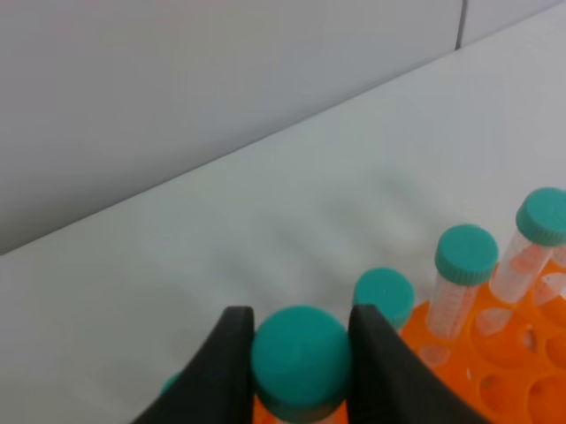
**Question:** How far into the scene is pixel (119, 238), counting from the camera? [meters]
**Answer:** 0.351 metres

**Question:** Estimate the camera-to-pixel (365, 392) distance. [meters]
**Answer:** 0.096 metres

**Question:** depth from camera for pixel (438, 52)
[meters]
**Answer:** 0.430 metres

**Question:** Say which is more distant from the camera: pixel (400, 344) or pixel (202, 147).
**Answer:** pixel (202, 147)

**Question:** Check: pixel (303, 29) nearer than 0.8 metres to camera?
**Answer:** yes

